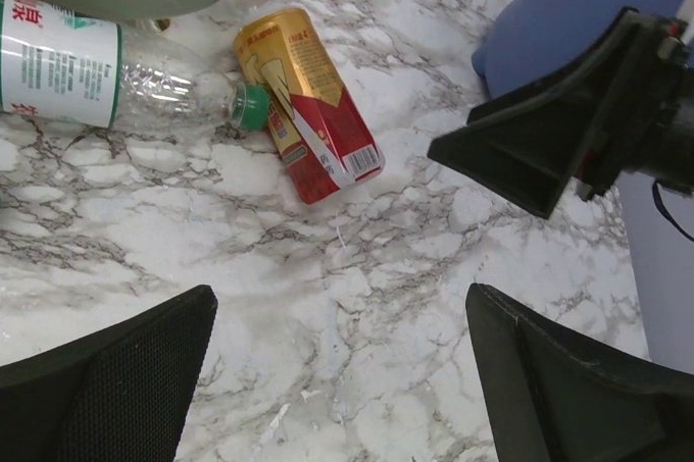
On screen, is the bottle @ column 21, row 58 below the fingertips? no
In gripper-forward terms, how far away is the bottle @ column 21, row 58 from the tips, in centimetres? 13.6 cm
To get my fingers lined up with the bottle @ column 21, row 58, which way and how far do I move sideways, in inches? 6.6 in to the left
